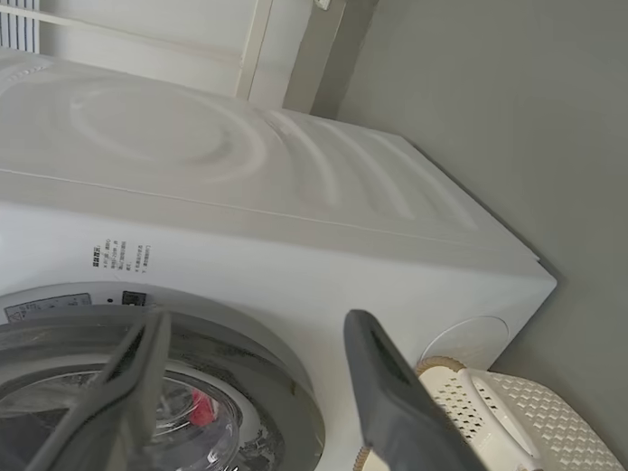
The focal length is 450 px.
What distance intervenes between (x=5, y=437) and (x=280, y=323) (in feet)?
1.162

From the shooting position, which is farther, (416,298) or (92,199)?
(416,298)

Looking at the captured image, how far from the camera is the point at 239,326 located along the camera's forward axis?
0.404 metres

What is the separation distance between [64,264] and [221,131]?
0.307 m

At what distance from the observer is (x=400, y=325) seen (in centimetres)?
48.2

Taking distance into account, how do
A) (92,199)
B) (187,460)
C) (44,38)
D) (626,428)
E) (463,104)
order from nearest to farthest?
(92,199)
(626,428)
(187,460)
(463,104)
(44,38)

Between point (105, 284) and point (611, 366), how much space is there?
493mm

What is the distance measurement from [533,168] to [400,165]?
0.564 feet

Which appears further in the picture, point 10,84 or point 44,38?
point 44,38

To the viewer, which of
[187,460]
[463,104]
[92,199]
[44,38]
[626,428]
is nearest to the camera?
[92,199]

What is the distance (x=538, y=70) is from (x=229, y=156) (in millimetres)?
404

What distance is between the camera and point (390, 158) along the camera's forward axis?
0.717 metres

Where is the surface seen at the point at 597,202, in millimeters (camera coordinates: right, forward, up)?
(294, 515, 32)

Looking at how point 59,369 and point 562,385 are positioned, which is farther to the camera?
point 562,385

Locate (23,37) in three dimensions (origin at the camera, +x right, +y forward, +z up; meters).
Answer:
(-0.772, 1.131, 0.533)

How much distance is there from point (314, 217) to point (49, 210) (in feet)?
0.788

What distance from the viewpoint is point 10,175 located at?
0.331 m

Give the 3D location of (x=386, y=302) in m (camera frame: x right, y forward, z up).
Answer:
(0.071, 0.455, -0.068)

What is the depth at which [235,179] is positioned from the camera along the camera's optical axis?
0.466m

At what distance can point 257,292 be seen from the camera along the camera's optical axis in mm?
405

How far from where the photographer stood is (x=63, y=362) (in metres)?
0.351

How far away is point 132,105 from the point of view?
56.6 cm

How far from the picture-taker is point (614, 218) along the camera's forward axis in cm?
49.4
